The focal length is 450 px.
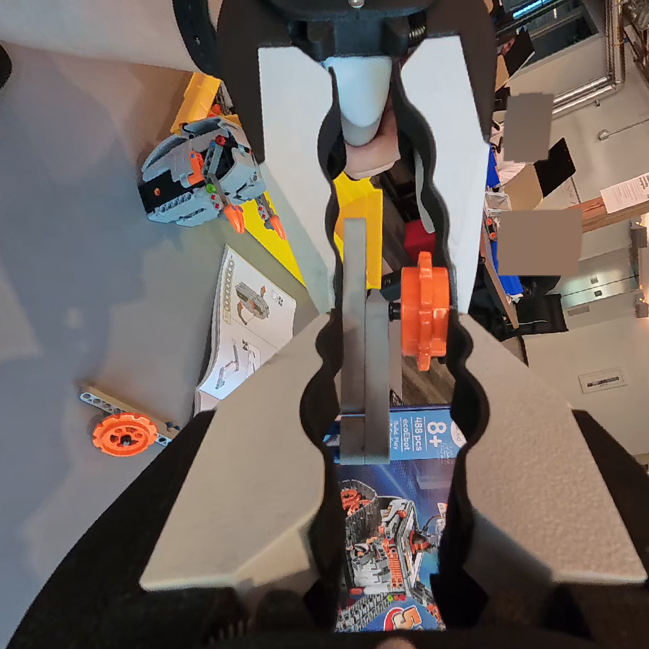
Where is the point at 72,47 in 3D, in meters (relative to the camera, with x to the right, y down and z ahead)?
(-0.142, -0.162, 0.310)

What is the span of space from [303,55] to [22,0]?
214mm

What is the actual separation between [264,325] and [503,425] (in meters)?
0.48

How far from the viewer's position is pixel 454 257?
6.02 inches

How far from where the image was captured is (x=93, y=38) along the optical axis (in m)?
0.30

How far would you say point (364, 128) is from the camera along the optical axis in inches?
8.02

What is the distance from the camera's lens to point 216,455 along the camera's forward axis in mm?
86

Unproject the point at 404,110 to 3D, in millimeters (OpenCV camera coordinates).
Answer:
(31, -76, 164)

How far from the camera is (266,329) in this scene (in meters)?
0.55

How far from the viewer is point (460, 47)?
0.16 metres

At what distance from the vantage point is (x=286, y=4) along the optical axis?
165mm

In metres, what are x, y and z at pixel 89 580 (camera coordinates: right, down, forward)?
(-0.031, 0.036, 0.067)

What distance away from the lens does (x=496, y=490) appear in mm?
70

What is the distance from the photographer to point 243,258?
1.853 ft
